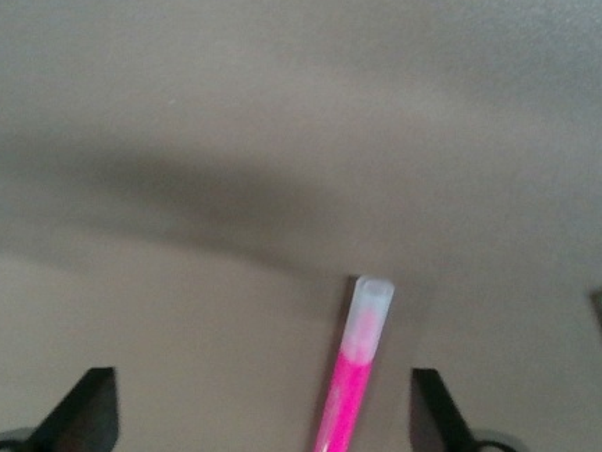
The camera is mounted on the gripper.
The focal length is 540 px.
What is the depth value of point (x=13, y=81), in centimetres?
The camera is 18.3 centimetres from point (x=13, y=81).
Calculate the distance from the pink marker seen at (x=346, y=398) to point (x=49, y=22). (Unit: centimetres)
Just about 19.1 centimetres.
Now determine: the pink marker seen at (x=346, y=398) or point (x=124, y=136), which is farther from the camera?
The farther one is the pink marker seen at (x=346, y=398).
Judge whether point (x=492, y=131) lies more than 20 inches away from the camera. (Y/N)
N.
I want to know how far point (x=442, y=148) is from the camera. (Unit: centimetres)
Roughly 19.0 centimetres.
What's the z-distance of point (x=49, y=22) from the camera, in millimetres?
Estimated at 173 millimetres.
